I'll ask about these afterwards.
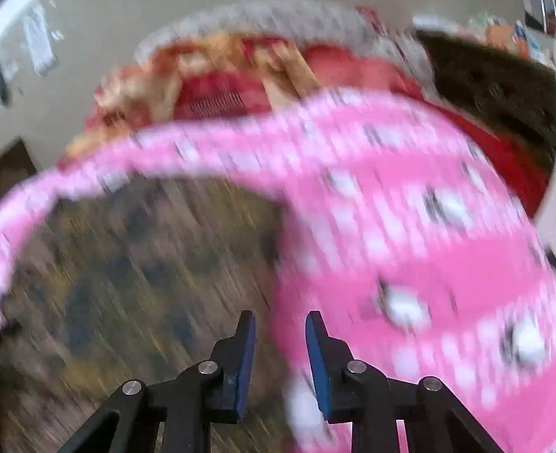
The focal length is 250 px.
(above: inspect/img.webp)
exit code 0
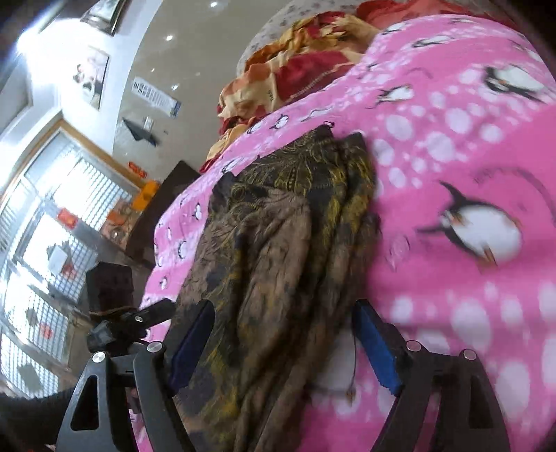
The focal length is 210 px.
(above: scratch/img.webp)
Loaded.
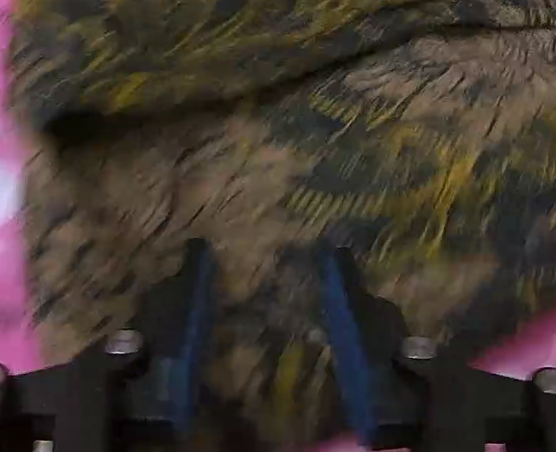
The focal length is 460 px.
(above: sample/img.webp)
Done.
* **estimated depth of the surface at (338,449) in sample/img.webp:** 0.120 m
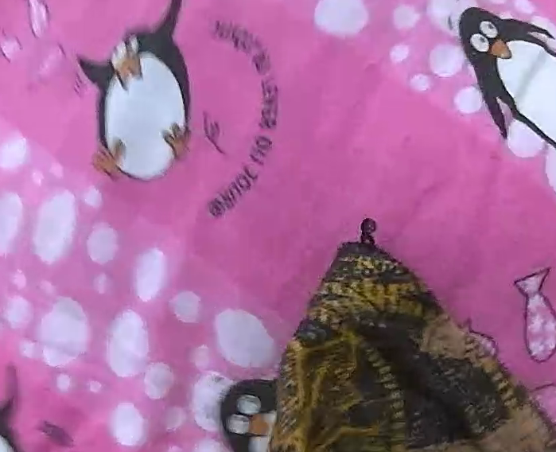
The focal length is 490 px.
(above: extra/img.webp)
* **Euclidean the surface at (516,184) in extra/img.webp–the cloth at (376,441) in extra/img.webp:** 0.076 m
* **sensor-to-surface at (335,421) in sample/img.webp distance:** 0.120 m
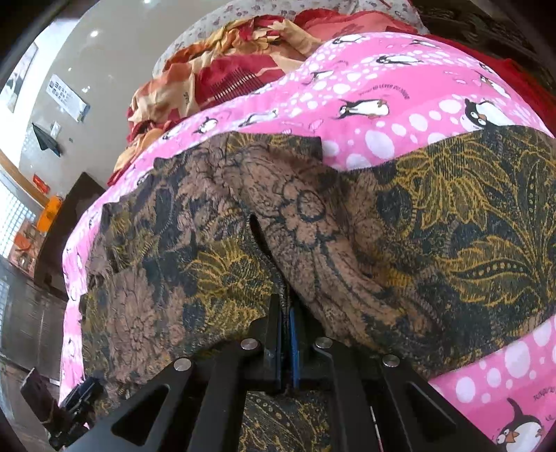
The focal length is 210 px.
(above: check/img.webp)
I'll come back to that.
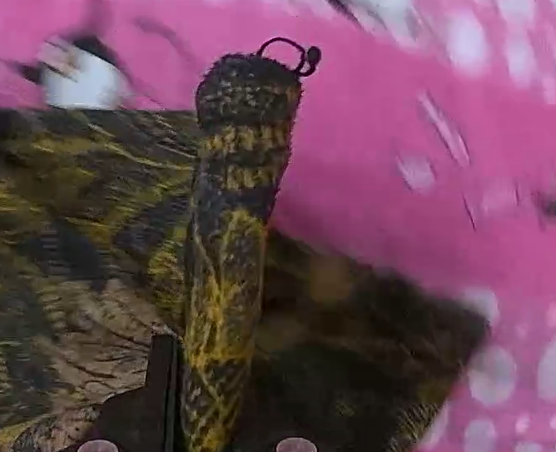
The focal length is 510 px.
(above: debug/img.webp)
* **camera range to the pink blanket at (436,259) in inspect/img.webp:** 0.181 m
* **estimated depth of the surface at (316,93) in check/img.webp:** 0.200 m
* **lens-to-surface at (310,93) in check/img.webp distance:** 0.207 m
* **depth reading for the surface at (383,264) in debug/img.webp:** 0.148 m
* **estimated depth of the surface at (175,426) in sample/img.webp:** 0.070 m
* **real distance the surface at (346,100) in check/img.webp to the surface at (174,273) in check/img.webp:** 0.221 m
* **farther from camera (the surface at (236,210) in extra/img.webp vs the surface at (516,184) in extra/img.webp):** the surface at (236,210) in extra/img.webp
